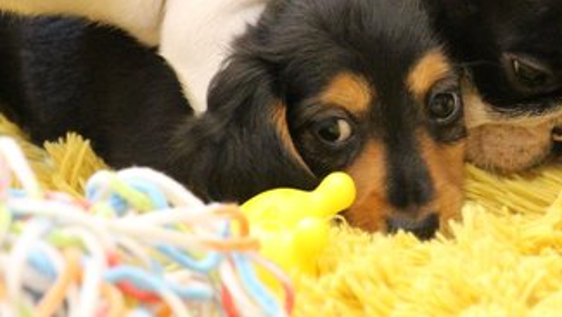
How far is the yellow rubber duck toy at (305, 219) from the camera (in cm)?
73.4
